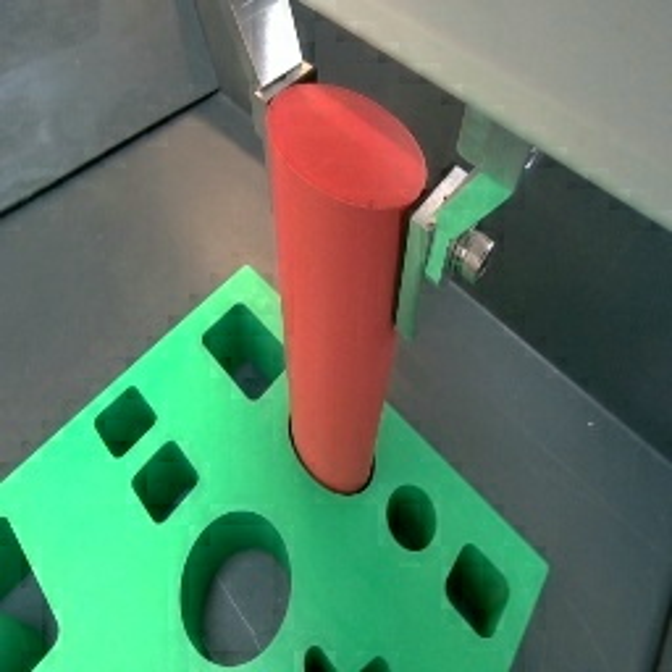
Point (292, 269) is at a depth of 0.130 m.
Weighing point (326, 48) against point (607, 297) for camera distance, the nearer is point (607, 297).
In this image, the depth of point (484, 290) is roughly 0.341 m.
